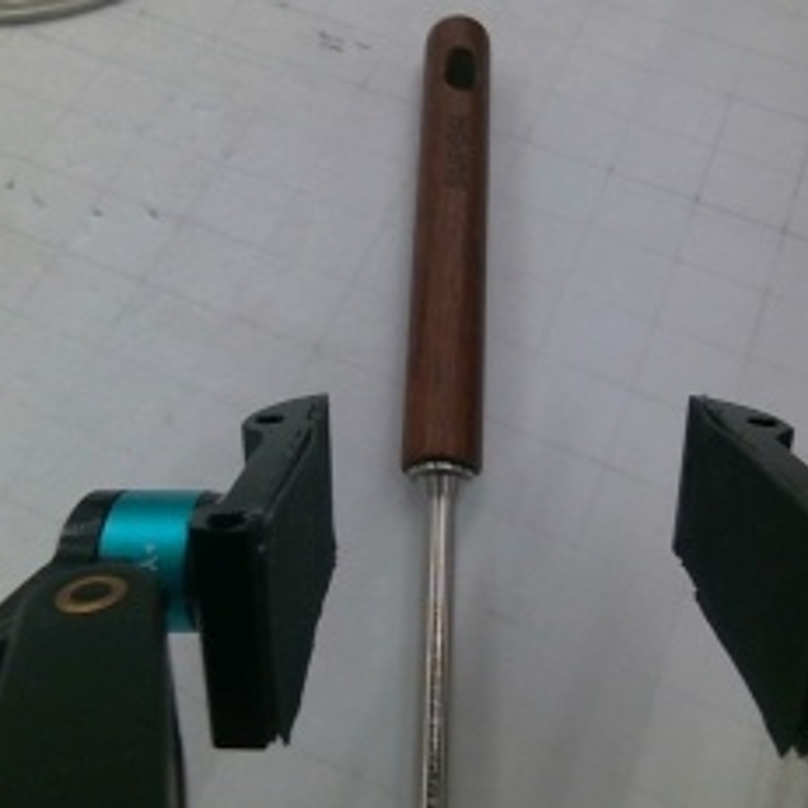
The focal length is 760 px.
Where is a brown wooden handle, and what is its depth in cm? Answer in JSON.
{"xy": [442, 400], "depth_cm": 15.9}
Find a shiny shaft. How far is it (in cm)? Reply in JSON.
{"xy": [442, 480], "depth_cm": 16.2}
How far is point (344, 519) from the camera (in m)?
0.164
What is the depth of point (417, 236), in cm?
18.0
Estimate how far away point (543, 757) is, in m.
0.146
